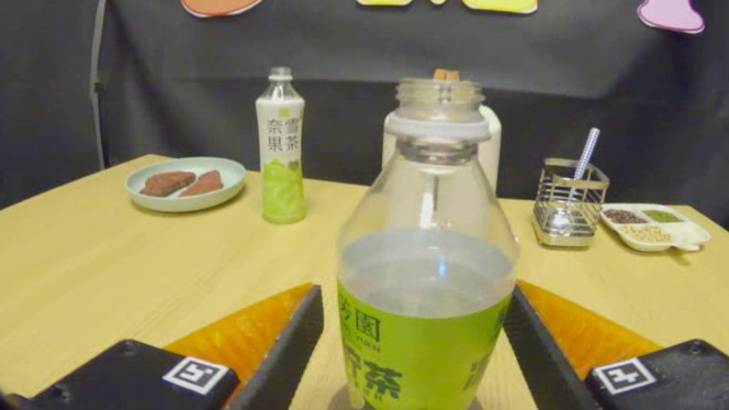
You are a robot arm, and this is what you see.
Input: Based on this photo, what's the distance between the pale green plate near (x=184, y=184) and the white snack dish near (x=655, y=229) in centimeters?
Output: 72.5
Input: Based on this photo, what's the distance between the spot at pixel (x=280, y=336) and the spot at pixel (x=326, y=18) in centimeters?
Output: 61.8
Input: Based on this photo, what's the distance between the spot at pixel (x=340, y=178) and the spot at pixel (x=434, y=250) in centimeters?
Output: 54.9
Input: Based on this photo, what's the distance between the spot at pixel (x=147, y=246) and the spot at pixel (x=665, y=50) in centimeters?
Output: 90.6
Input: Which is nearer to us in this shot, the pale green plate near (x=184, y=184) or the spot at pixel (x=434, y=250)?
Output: spot at pixel (x=434, y=250)
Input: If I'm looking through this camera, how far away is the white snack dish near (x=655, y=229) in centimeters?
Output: 35.6
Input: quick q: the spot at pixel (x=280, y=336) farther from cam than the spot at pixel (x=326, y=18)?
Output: No.
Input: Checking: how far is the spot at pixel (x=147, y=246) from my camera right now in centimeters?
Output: 36.8
